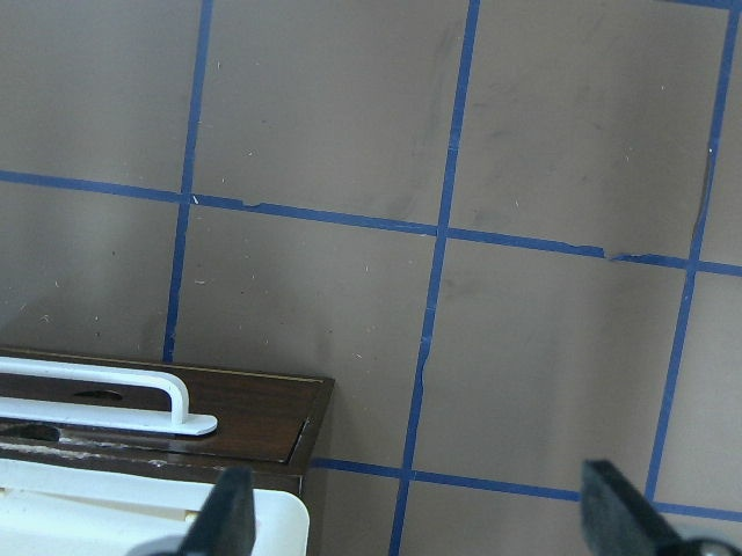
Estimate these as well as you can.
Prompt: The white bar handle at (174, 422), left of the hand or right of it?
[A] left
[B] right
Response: [A]

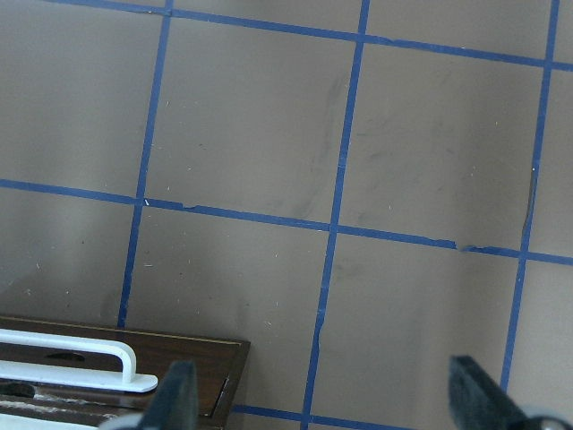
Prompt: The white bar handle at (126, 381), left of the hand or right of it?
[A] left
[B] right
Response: [A]

